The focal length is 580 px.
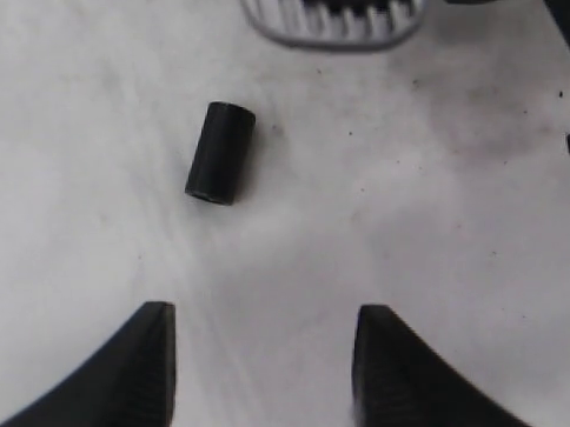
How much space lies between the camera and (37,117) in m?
0.207

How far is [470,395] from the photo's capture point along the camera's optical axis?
0.086 metres

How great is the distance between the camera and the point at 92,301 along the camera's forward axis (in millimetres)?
204

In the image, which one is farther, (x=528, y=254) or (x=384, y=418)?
(x=528, y=254)

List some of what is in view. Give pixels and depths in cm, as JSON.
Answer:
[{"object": "lone sleeve", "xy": [220, 151], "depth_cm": 19.6}]

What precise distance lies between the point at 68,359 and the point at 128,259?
3.9cm

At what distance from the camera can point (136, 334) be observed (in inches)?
3.87

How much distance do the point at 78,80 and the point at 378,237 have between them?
0.124 metres

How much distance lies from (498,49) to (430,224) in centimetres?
7.2

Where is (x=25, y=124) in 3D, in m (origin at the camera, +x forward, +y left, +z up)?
(0.207, 0.094, 0.032)

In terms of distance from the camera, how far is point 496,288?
0.215 meters

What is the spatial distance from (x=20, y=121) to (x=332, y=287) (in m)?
0.128

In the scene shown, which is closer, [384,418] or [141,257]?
[384,418]

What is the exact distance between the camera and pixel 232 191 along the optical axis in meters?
0.200

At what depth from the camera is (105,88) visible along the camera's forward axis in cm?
21.0

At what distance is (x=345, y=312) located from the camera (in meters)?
0.210

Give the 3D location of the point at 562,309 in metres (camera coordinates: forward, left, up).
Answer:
(0.216, -0.099, -0.034)
